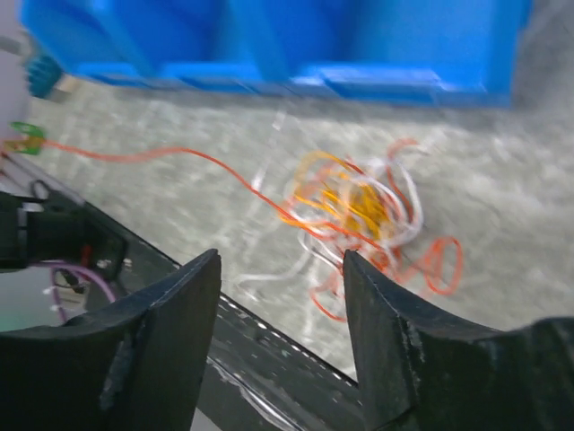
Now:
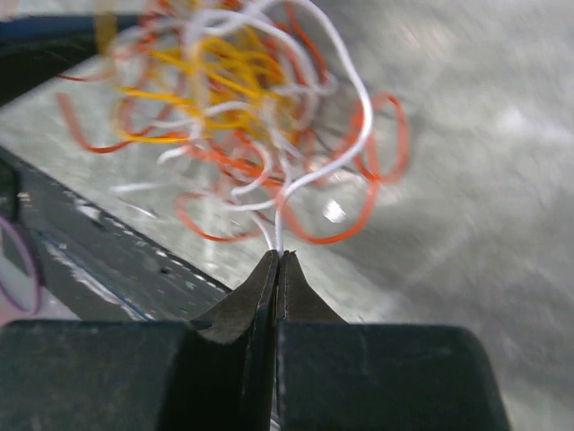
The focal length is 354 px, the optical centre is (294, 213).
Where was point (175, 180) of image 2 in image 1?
[287, 272]
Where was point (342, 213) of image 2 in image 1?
hidden
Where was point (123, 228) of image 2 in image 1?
[227, 301]
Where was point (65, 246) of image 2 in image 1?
hidden
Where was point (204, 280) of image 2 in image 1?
[298, 350]
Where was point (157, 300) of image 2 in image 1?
[248, 363]
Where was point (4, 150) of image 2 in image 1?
[116, 222]
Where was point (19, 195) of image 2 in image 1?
[124, 260]
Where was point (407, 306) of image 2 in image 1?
hidden
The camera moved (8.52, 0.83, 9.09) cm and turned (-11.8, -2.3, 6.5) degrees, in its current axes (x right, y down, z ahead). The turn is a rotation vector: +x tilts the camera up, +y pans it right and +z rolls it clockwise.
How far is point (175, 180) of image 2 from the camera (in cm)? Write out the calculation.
In image 1: (287, 272)
Lens distortion: small
With the camera's turn undone = (287, 272) rotated by (11.8, 2.3, -6.5) degrees = (304, 198)
Shift in x = 304 - 175 = 129 px
Pixels from centre = 304 - 294 = 10 px
Depth = (focal length × move right - pixels from centre × move ahead) / shift = (354 × 8.52 - 10 × 9.09) / 129 = (3016.08 - 90.9) / 129 = 2925.18 / 129 = 22.7 cm
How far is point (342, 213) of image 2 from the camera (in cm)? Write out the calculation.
In image 1: hidden, so can't triangulate
Depth by eye ≈ 16.8 cm
